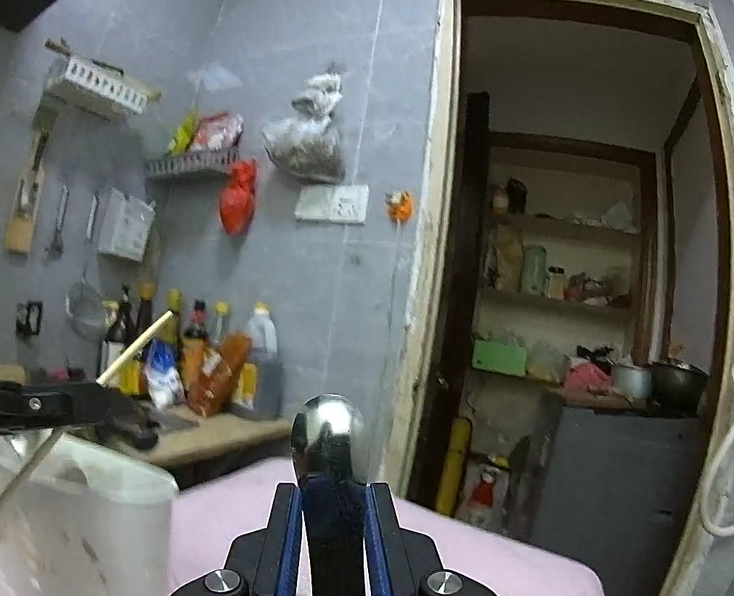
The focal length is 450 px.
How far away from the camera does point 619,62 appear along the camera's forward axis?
4.879 ft

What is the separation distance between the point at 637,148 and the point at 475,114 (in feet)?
2.969

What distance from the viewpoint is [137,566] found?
17.8 cm

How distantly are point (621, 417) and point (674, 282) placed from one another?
94.8cm

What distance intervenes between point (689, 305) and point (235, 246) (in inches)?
62.60

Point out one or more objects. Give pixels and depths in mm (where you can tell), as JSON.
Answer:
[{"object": "chopstick", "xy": [1, 503]}, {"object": "shiny metal spoon", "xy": [331, 430], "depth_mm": 117}, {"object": "open doorway", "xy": [571, 302], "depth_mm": 1989}, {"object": "tub", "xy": [91, 528], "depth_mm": 173}]

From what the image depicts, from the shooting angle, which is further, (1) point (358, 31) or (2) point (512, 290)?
(2) point (512, 290)

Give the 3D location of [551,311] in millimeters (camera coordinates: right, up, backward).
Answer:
(905, -36, -2069)

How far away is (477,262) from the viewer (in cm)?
190.9

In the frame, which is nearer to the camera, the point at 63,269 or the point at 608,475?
the point at 63,269

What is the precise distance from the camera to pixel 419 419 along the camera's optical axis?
3.135 ft

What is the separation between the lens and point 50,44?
0.667m

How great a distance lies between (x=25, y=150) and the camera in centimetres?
75.9

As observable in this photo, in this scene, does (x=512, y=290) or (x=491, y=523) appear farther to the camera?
(x=512, y=290)

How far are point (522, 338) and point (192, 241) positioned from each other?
159.5 centimetres

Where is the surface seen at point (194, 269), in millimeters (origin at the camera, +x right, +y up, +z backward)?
(-454, 87, -1134)

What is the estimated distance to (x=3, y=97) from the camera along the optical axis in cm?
67.4

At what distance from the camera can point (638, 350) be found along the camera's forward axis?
69.57 inches
